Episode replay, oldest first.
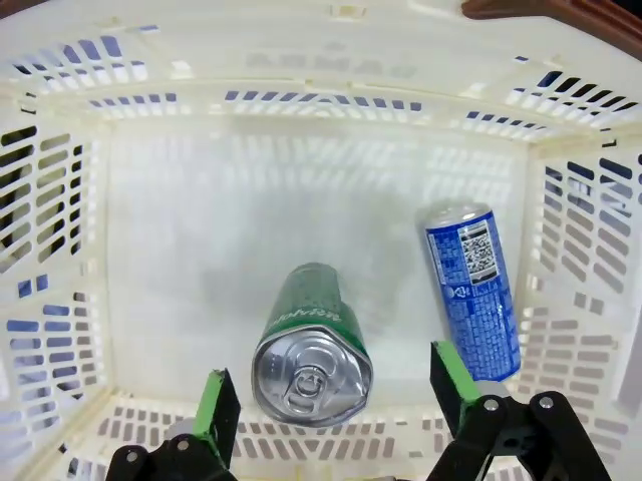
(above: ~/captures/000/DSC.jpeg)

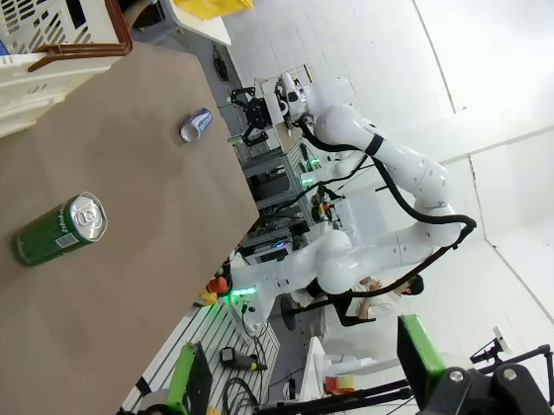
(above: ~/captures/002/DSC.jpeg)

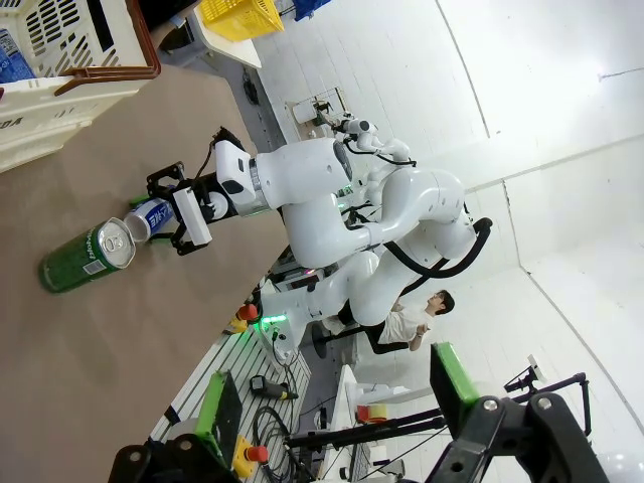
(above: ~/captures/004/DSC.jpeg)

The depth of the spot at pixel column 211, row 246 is 73 centimeters.
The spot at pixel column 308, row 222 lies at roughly 53 centimeters from the camera.
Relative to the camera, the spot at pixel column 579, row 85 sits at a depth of 334 centimeters.
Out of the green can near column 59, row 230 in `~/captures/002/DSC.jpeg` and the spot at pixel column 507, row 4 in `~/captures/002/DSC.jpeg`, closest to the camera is the green can near column 59, row 230 in `~/captures/002/DSC.jpeg`.
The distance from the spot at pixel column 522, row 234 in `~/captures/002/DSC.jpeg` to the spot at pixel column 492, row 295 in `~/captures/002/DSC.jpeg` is 132 centimeters.
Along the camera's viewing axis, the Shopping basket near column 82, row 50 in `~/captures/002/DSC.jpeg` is 28 centimeters out.
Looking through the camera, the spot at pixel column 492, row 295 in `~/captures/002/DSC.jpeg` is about 323 centimeters away.
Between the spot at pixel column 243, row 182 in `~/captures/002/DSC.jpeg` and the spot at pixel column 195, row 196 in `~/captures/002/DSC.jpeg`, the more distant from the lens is the spot at pixel column 243, row 182 in `~/captures/002/DSC.jpeg`.
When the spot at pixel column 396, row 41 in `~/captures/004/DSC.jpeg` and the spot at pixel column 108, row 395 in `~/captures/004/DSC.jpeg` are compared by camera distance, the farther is the spot at pixel column 396, row 41 in `~/captures/004/DSC.jpeg`.
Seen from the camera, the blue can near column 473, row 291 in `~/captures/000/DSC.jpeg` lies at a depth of 24 centimeters.
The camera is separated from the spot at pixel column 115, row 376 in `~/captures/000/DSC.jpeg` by 27 centimeters.
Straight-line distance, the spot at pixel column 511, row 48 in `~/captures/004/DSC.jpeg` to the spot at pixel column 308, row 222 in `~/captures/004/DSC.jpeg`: 441 centimeters.
